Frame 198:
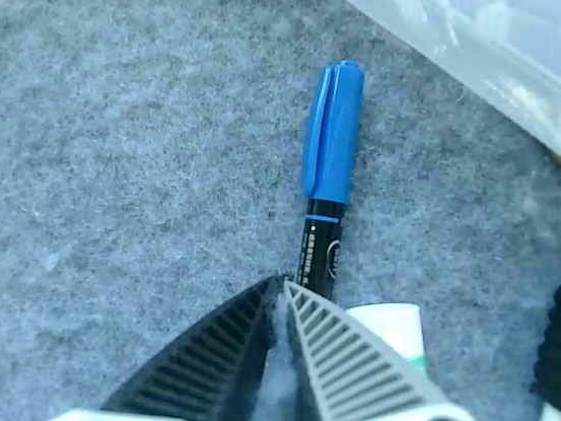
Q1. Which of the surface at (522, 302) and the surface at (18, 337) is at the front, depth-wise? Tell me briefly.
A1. The closer one is the surface at (522, 302).

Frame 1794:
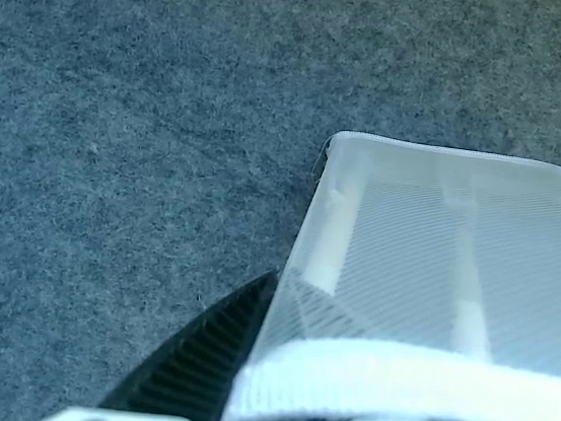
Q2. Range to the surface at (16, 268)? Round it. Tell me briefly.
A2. 10 inches.

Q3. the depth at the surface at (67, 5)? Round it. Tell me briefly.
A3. Around 10 inches.

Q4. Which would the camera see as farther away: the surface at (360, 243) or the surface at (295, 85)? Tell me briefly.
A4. That would be the surface at (295, 85).

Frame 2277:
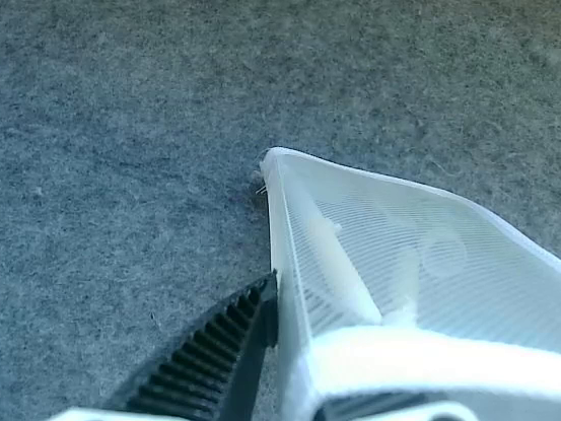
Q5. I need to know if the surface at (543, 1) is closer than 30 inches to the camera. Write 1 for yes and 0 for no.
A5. 1

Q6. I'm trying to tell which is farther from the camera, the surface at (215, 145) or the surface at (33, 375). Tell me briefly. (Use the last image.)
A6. Probably the surface at (215, 145).

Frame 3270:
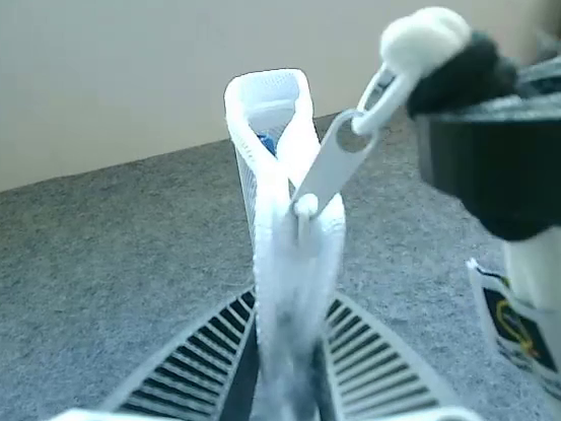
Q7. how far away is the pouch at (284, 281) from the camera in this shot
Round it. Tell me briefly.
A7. About 4 inches from the camera.

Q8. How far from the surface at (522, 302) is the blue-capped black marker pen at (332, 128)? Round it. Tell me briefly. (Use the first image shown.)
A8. I get 3 inches.

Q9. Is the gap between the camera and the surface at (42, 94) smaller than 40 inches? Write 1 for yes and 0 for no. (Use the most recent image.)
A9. 1

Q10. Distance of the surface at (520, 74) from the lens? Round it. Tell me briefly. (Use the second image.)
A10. It's 10 inches away.

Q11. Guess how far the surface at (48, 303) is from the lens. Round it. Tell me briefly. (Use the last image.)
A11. Somewhere near 18 inches.

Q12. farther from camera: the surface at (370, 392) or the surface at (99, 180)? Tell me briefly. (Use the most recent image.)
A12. The surface at (99, 180) lies farther out.

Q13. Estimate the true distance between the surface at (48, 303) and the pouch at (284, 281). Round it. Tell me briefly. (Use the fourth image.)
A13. approx 17 inches

